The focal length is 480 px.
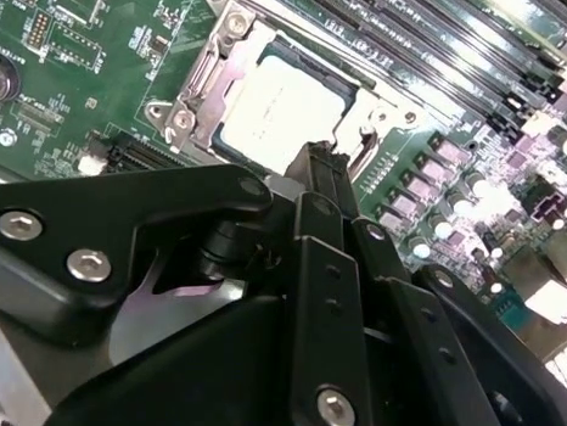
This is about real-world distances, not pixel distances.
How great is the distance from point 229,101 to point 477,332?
0.437 feet

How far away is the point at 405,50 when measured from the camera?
19.0 cm

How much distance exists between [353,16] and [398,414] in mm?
152

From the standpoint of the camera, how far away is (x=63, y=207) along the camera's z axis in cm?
7.9

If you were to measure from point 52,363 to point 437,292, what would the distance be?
0.08m

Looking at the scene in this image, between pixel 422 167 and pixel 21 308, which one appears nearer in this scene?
pixel 21 308

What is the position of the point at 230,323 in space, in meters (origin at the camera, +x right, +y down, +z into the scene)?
(-0.009, 0.018, 0.079)

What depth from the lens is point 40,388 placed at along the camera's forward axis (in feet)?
0.21

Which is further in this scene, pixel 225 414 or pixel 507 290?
pixel 507 290

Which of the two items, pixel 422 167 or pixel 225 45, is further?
pixel 422 167

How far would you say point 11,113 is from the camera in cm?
20.9

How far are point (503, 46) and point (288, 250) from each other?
14.3 cm

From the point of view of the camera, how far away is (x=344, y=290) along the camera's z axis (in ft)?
0.29

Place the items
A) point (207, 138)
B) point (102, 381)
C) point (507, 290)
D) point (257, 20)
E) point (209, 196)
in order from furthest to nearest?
1. point (507, 290)
2. point (207, 138)
3. point (257, 20)
4. point (209, 196)
5. point (102, 381)

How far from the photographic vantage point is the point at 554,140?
0.21 m

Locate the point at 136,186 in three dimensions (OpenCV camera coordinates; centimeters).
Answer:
(-2.8, -0.5, 9.3)

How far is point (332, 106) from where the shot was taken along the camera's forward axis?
0.20 metres

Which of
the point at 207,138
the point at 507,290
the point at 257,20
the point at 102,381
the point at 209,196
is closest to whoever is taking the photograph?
the point at 102,381

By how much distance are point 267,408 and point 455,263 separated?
19.7 cm

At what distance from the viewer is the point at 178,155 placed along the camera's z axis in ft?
0.71

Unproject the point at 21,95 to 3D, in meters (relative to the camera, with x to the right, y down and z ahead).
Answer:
(-0.113, -0.051, 0.205)

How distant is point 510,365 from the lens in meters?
0.10

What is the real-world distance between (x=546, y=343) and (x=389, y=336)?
0.587 ft
